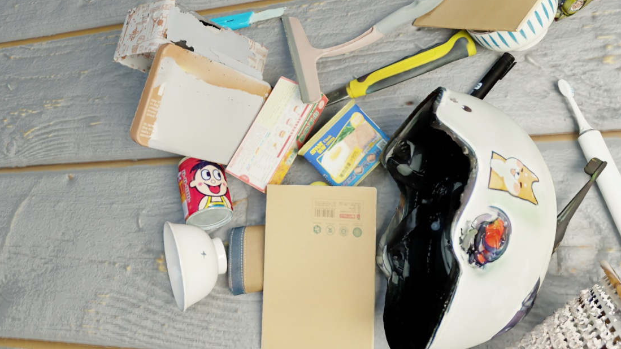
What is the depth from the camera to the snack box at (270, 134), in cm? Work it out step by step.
Edges: (298, 85), (241, 180)
Real size across the line of sight ≈ 15.3 cm
Size in the image = √((298 - 241)² + (180 - 85)²) = 111 px
Focal length ≈ 520 px
Distance = focal length · real size / size in the image = 520 · 15.3 / 111 = 71.7 cm
